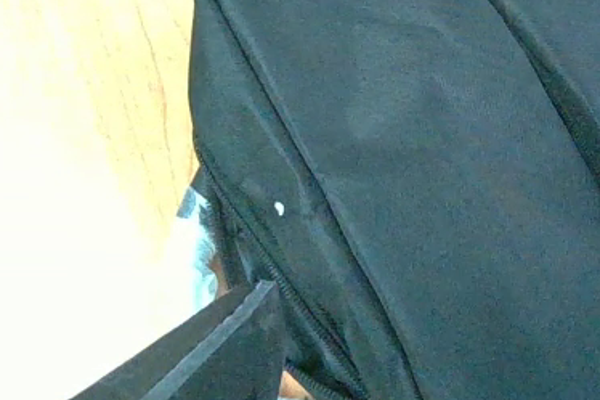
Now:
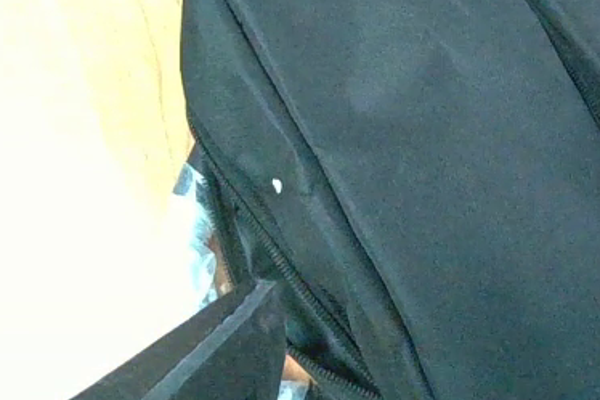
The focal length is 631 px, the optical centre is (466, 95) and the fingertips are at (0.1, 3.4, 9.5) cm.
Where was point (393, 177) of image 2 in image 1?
[390, 200]
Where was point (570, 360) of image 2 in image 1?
[557, 374]
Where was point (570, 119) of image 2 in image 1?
[555, 149]
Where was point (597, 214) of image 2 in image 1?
[581, 237]
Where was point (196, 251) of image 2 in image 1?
[198, 271]
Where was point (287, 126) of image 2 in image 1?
[290, 152]
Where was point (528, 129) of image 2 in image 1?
[516, 157]
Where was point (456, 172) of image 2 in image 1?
[449, 196]
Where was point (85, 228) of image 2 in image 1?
[90, 250]
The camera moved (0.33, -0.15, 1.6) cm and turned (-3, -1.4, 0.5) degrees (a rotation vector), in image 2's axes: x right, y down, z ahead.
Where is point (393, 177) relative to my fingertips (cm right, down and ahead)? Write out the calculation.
Same point in image 1: (390, 200)
Lens distortion: small
With the camera's turn undone = (390, 200) rotated by (3, 1.4, -0.5) degrees = (407, 167)
Parallax in x = 407 − 393 = 14 px
Pixels from centre = 407 − 466 = -59 px
Depth = (focal length × move right − pixels from centre × move ahead) ÷ parallax = (631 × 0.33 − (-59) × 1.6) ÷ 14 = (208.23 − (-94.4)) ÷ 14 = 302.63 ÷ 14 = 21.6 cm
Right of the camera = (x − centre x) × depth ÷ focal length = (393 − 466) × 21.6 ÷ 631 = -2.5 cm
Down from the camera = (y − centre y) × depth ÷ focal length = (177 − 95) × 21.6 ÷ 631 = 2.8 cm
Offset = (right, down, depth) − fingertips = (-2.5, 2.8, 21.6) − (0.1, 3.4, 9.5) = (-2.6, -0.6, 12.1) cm
Between the fingers? no
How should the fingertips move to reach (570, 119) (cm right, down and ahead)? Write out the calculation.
Same point in image 1: (555, 149)
Lens distortion: small
With the camera's turn undone = (555, 149) rotated by (3, 1.4, -0.5) degrees = (571, 115)
Parallax in y = 115 − 119 = -4 px, too small to triangulate
Depth ≈ 24.2 cm
Right of the camera = (x − centre x) × depth ÷ focal length = (570 − 466) × 24.2 ÷ 631 = 4.0 cm
Down from the camera = (y − centre y) × depth ÷ focal length = (119 − 95) × 24.2 ÷ 631 = 0.9 cm
Offset = (right, down, depth) − fingertips = (4.0, 0.9, 24.2) − (0.1, 3.4, 9.5) = (3.9, -2.5, 14.7) cm
Between the fingers? no
